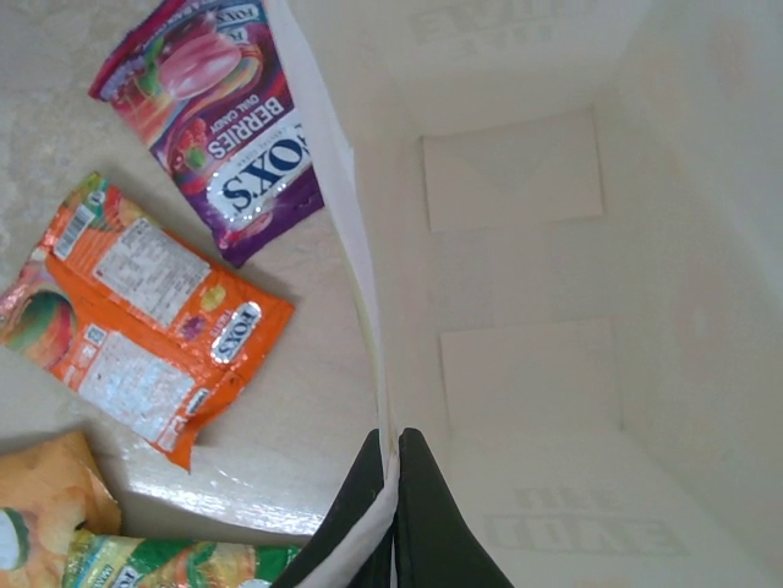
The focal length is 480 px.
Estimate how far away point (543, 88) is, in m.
0.282
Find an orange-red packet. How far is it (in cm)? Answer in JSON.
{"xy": [155, 333], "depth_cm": 30.9}
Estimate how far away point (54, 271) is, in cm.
31.1
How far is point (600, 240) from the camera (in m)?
0.315
